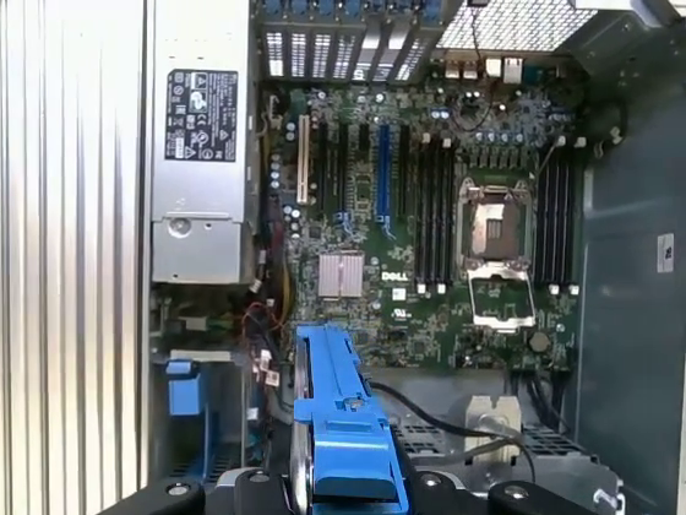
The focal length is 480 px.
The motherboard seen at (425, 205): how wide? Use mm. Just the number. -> 306
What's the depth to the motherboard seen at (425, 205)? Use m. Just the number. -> 0.482
